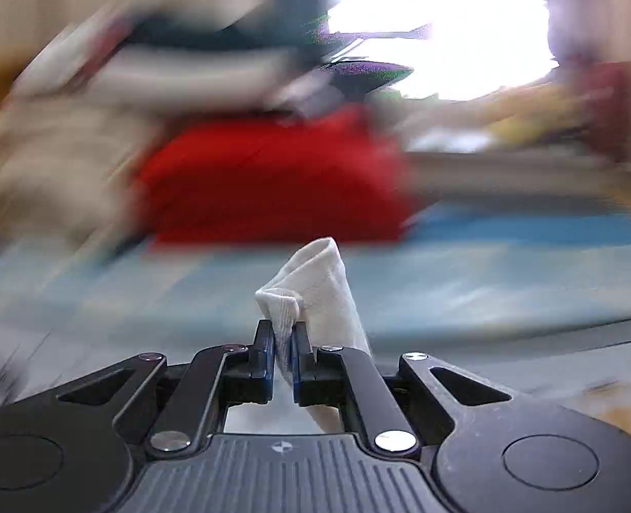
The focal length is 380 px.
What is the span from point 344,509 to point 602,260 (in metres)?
0.887

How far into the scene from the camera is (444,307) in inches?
22.44

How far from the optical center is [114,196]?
77.4cm

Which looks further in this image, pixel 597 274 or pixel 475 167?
pixel 475 167

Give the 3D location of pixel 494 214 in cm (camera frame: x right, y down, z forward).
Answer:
(48.5, -10.9, 94.8)

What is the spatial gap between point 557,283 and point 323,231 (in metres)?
0.479

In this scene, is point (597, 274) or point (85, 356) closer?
point (85, 356)

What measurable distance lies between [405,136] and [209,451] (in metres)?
1.241

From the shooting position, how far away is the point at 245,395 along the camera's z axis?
92 mm

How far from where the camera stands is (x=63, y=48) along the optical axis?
2.525ft

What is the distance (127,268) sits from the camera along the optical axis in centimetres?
73.6

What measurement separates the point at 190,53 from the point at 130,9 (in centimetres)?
25.2

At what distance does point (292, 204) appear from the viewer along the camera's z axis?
0.745 m

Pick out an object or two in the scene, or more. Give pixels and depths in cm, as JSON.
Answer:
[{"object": "white sock", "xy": [321, 294], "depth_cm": 15.4}, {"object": "red blanket", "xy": [272, 184], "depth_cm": 72.2}]

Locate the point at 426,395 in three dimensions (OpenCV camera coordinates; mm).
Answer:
(24, 29, 75)

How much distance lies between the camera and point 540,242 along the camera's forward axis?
0.759m

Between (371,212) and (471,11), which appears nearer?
(371,212)

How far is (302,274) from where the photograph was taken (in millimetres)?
156
